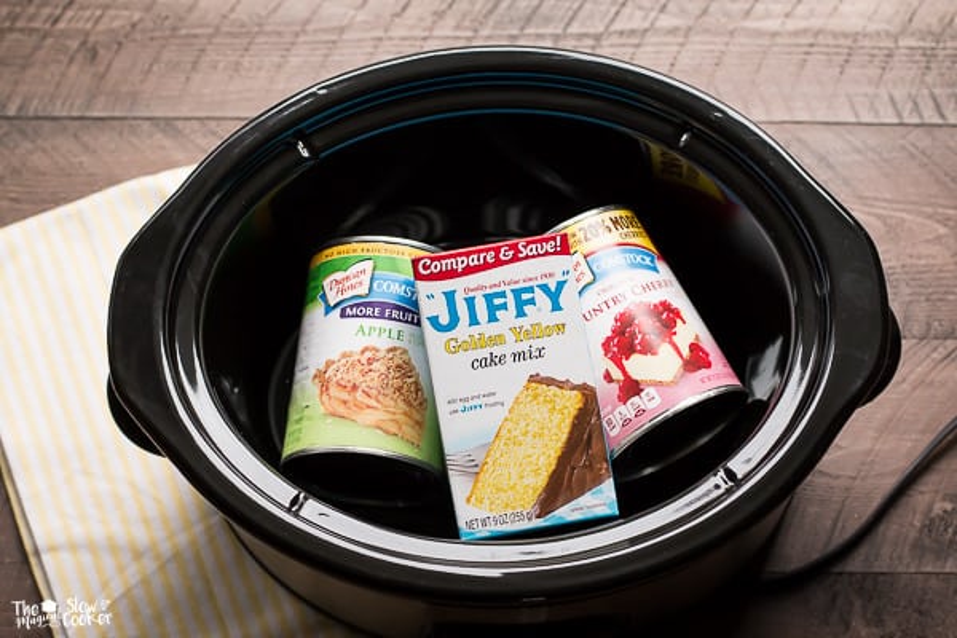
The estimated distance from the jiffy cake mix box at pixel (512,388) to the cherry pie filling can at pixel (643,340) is six centimetres.
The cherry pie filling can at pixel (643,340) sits seventy-nine centimetres from the camera.
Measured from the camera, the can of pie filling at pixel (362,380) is seventy-nine centimetres away.
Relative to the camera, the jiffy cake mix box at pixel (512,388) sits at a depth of seventy-eight centimetres.
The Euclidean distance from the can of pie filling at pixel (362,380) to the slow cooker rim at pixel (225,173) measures eleven centimetres.
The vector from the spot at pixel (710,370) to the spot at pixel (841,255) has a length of eight centimetres.
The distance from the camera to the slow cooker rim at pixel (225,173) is seventy-nine centimetres.
